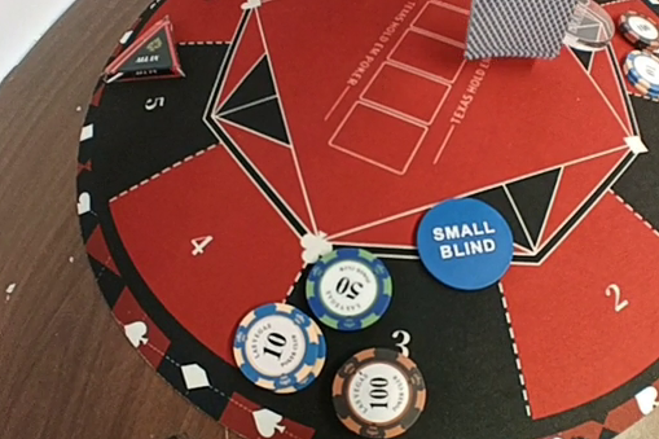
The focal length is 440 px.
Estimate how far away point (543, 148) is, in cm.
23.6
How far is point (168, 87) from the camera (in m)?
0.260
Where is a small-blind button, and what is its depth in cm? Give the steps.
Pixel: (465, 244)
Endpoints: (417, 244), (513, 244)
Apparent size = 513 - 417 = 96 px
Real size: about 4.8 cm
Depth = focal length * real size / apparent size = 440 * 4.8 / 96 = 22.0 cm
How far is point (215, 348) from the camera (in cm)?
19.8
